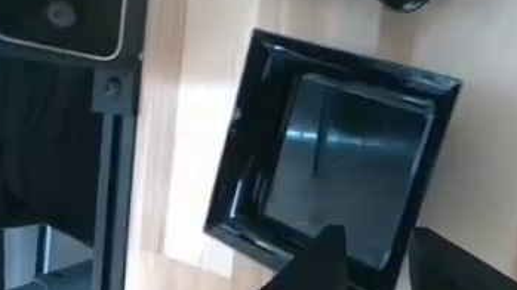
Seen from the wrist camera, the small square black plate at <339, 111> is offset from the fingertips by 9 mm to the left.
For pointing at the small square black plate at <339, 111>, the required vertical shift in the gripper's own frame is up.
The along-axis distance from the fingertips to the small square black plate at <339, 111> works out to 33 mm.
